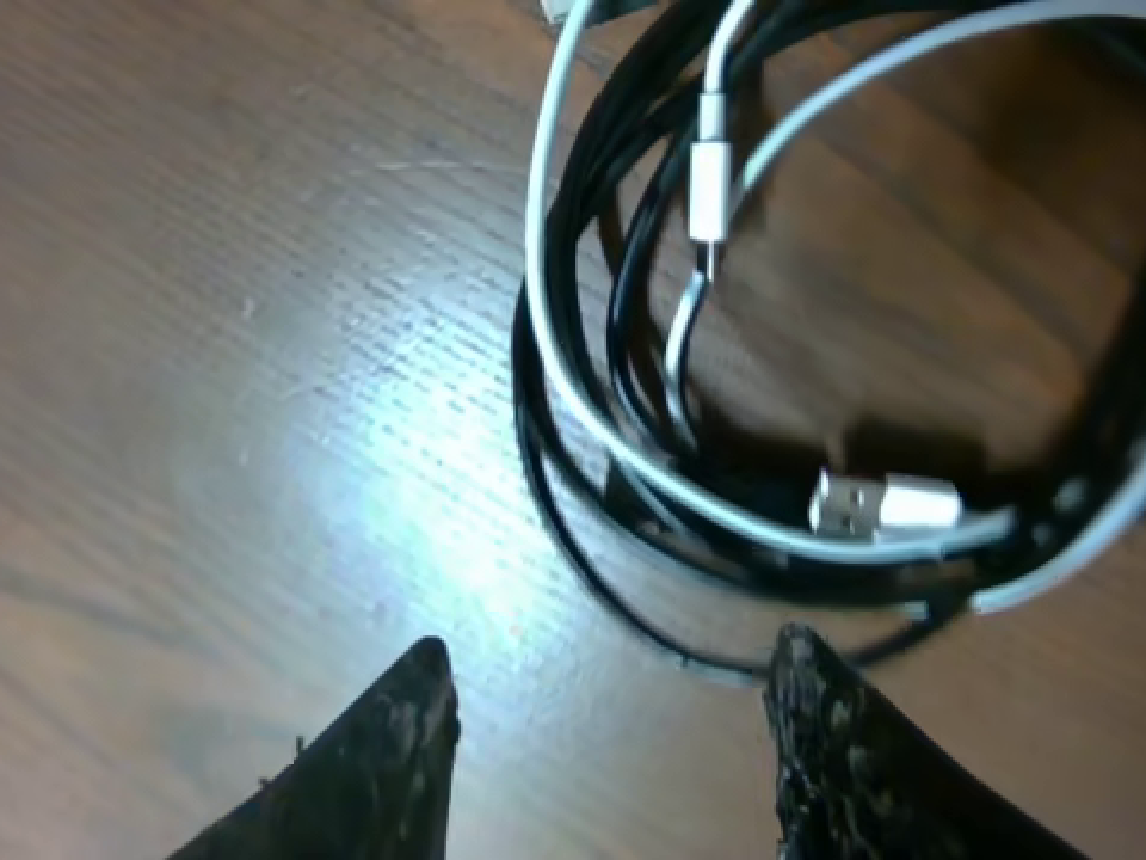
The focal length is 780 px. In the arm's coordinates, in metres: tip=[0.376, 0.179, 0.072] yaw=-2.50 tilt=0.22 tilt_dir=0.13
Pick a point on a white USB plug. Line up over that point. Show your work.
White USB plug: at (884, 505)
Spot straight below the gripper: (660, 488)
Offset right in the image ≈ 0.044 m
Offset up in the image ≈ 0.002 m
Image right, in the arm's axes = (cos(yaw), sin(yaw)) = (cos(-2.50), sin(-2.50)) = (-0.801, -0.598)
Image up, in the arm's axes = (-sin(yaw), cos(yaw)) = (0.598, -0.801)
Move = offset right × image right + offset up × image up = 0.044 × (-0.801, -0.598) + 0.002 × (0.598, -0.801) = (-0.034, -0.028) m
Target = tip + move = (0.376, 0.179) + (-0.034, -0.028) = (0.342, 0.151) m
Distance to move = √((-0.034)² + (-0.028)²) = 0.044 m
Already lined up (within 0.02 m)? 0.044 ≥ 0.02, so no
